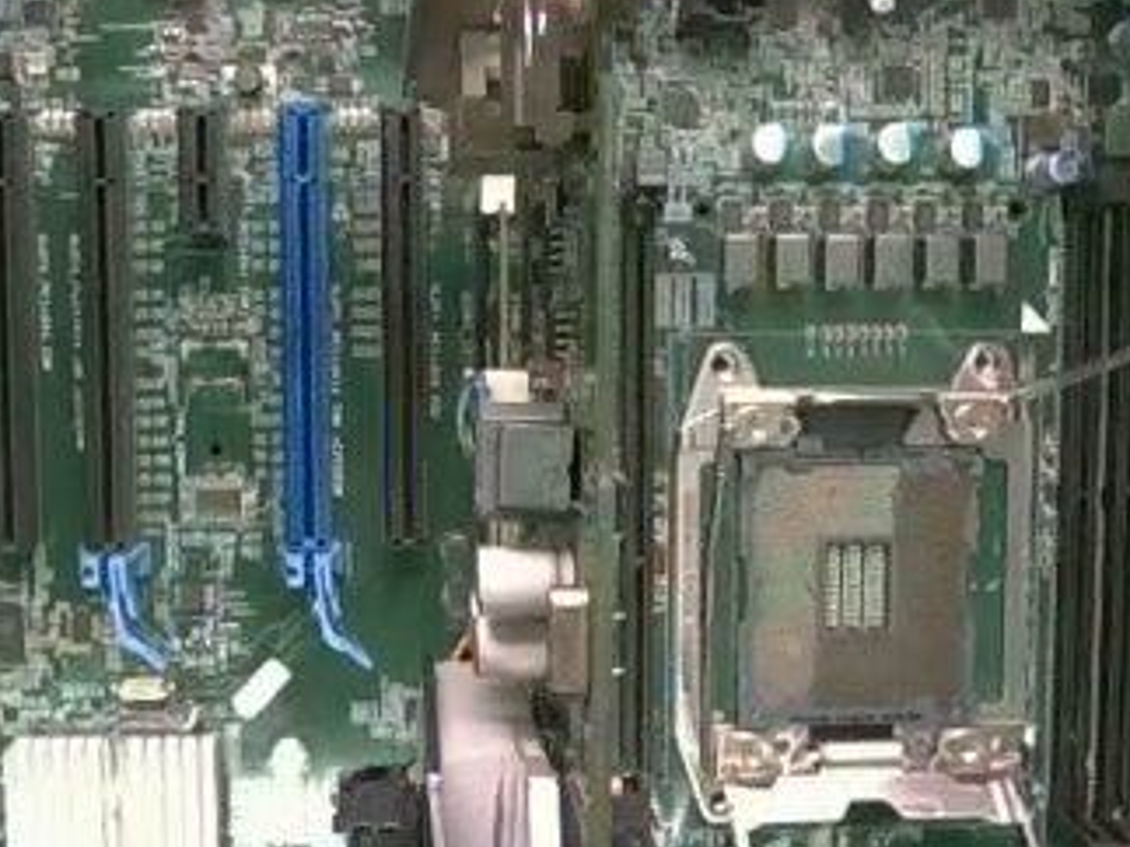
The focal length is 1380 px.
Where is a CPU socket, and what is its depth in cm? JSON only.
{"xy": [858, 579], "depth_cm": 31.1}
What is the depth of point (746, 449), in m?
0.308
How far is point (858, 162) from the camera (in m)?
0.306
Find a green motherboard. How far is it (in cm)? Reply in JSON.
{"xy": [169, 439], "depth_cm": 30.7}
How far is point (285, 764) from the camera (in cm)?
31.1
